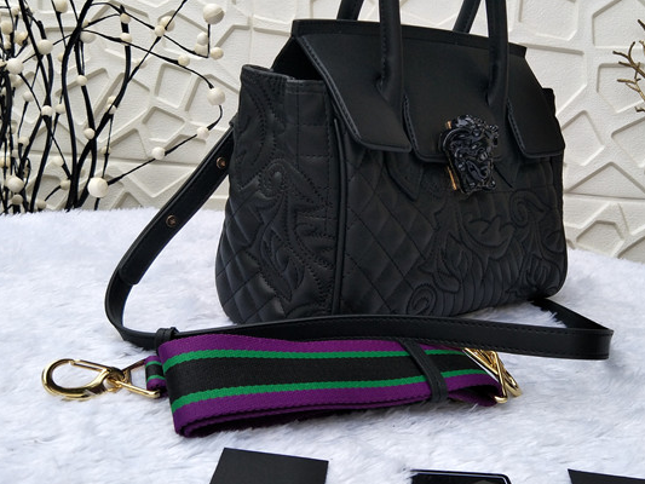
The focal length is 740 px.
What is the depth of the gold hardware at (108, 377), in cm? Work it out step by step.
Edge pixels: (45, 390), (158, 390)
Actual size: about 7.0 cm
Size in the image = 158 - 45 = 113 px
Distance = focal length * actual size / size in the image = 740 * 7.0 / 113 = 45.8 cm
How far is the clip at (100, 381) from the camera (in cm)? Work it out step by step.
Edge pixels: (46, 390), (160, 391)
Actual size: about 7.1 cm
Size in the image = sqrt((160 - 46)^2 + (391 - 390)^2) = 114 px
Distance = focal length * actual size / size in the image = 740 * 7.1 / 114 = 46.1 cm
